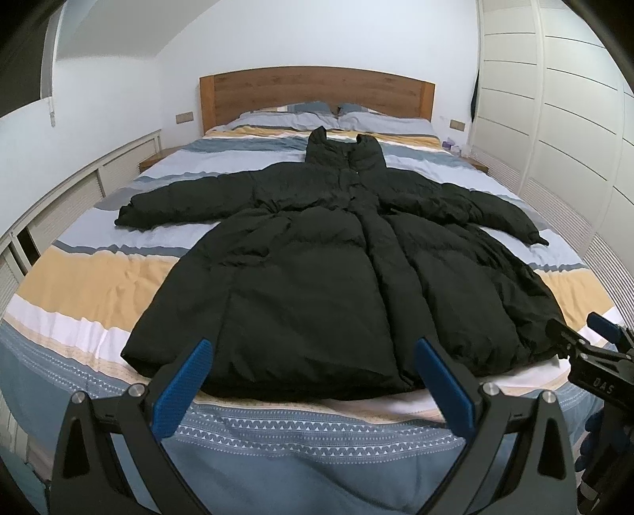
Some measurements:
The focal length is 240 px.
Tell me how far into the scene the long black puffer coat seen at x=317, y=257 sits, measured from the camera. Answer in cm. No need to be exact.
27 centimetres

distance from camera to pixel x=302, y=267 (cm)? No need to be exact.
25 centimetres

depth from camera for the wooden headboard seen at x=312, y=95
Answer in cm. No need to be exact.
147 centimetres

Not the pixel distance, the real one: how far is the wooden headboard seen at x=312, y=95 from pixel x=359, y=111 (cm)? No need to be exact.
38 centimetres

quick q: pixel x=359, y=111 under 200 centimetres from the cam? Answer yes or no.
Yes

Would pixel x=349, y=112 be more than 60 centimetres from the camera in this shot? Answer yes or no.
Yes

